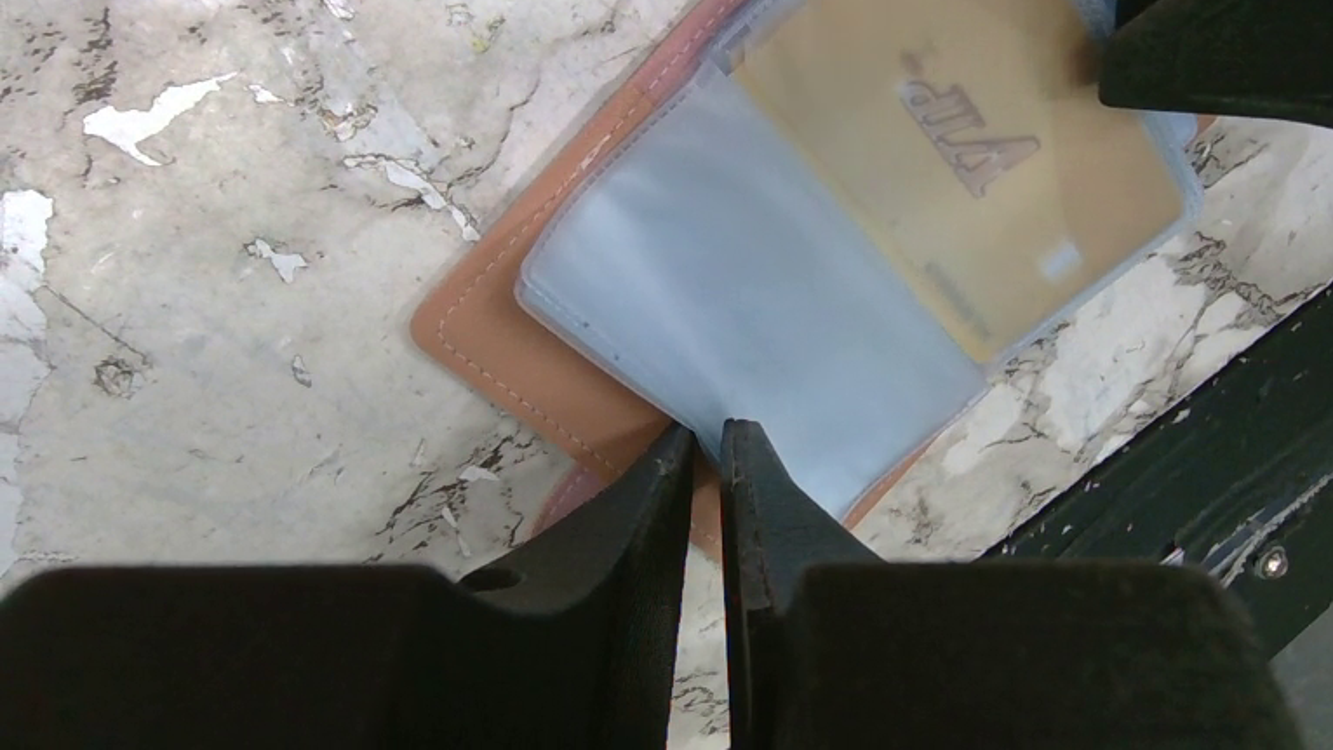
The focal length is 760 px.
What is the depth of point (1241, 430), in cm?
22.9
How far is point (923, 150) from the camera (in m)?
0.149
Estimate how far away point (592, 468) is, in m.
0.151
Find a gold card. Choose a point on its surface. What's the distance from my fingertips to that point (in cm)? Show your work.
Where the fingertips would meet: pixel (708, 436), depth: about 14.9 cm
Gold card: pixel (919, 79), depth: about 14.5 cm
Forward = object depth - fingertip depth = 14.5 - 14.9 = -0.4 cm
Right of the fingertips: about 4.1 cm
Down from the fingertips: about -6.9 cm
Straight-line distance = sqrt(forward^2 + right^2 + down^2) = sqrt((-0.4)^2 + 4.1^2 + (-6.9)^2) = 8.0 cm
